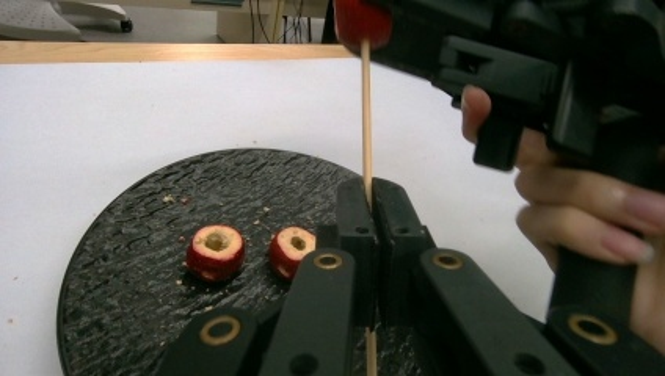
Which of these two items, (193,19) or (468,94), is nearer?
(468,94)

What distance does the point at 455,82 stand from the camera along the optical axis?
14.2 centimetres

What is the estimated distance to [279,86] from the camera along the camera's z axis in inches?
15.68

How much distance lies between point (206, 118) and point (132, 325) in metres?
0.206

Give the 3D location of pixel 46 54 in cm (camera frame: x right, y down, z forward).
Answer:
(-29.9, -14.0, 35.3)

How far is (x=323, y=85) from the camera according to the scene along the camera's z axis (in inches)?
17.11

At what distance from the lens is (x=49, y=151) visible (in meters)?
0.237

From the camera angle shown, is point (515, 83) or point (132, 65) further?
point (132, 65)

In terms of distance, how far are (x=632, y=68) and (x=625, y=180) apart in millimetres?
47

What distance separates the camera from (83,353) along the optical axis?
13.6cm

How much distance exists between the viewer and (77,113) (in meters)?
0.274

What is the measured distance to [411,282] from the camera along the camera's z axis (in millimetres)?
75

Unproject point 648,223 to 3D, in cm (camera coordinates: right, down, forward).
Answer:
(11.3, 1.3, 12.0)

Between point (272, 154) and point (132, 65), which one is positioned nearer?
point (272, 154)

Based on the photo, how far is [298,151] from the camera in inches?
12.38

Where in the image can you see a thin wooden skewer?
[364,118]

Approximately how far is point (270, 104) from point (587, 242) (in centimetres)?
30.7

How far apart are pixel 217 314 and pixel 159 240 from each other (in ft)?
0.497
